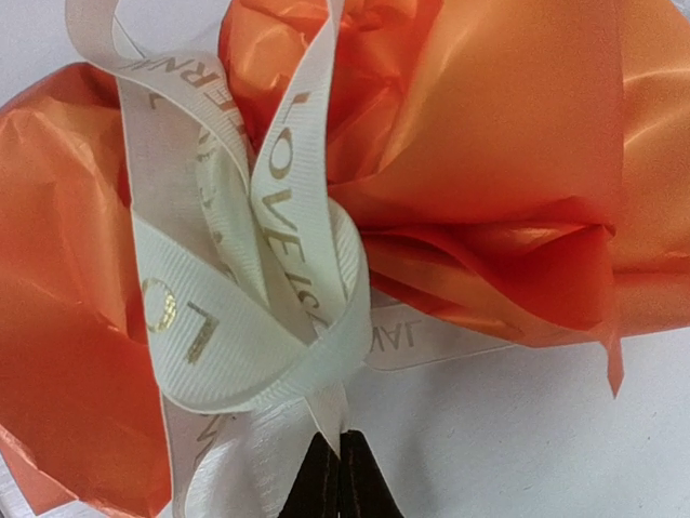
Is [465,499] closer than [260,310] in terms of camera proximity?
No

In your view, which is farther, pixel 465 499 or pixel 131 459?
pixel 465 499

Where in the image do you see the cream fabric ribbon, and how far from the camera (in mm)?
(268, 269), 72 mm

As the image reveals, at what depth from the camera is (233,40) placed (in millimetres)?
79

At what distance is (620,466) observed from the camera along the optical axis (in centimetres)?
12.9

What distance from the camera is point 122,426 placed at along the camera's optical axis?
3.46 inches

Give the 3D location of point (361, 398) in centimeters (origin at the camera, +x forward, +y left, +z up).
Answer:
(12.9, -0.6, -5.1)

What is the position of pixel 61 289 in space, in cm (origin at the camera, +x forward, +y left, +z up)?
(8.2, 7.8, -0.8)

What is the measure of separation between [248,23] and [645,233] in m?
0.164

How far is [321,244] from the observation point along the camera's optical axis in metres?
0.068

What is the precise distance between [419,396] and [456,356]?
0.021 m

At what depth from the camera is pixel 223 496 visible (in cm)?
11.6

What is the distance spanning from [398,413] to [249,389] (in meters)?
0.083

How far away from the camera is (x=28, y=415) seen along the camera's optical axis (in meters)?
0.072

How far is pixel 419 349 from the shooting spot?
0.438 ft

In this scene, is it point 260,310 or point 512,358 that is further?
point 512,358

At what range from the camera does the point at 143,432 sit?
0.090 metres

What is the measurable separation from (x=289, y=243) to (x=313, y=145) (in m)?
0.019
